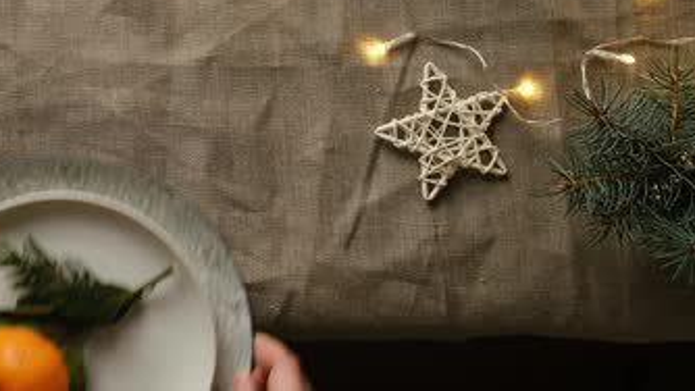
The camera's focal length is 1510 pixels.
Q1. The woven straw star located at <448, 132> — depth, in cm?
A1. 109.9 cm

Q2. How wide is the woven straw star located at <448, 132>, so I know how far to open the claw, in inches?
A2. 3.6 in

